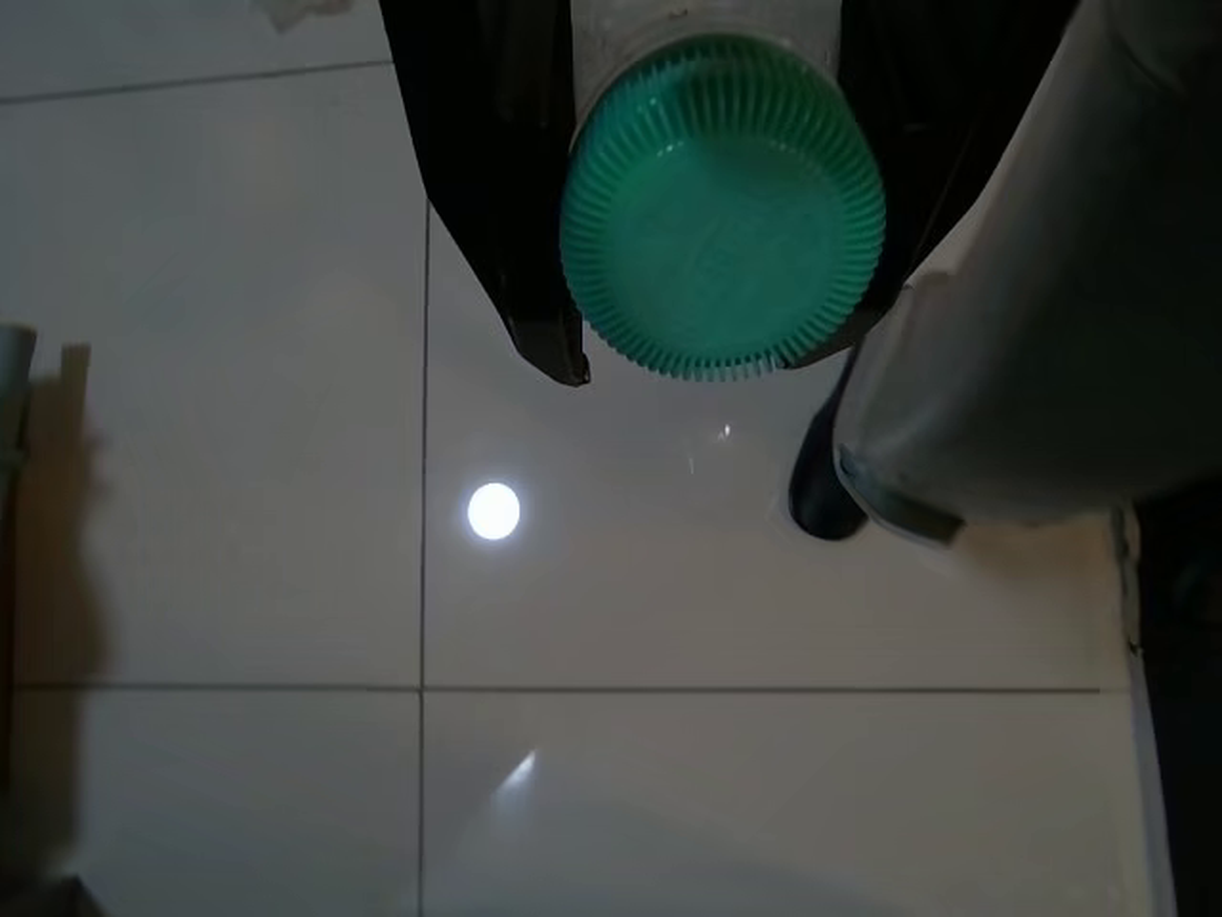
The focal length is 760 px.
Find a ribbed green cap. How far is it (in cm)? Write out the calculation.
Pixel: (722, 205)
Endpoints: (562, 206), (884, 206)
Size in the image = 884 − 562 = 322 px
Actual size ≈ 3.0 cm
Depth = focal length × actual size ÷ size in the image = 760 × 3.0 ÷ 322 = 7.1 cm
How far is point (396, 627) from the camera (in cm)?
58.2
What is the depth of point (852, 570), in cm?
55.4
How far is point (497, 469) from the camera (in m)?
0.583
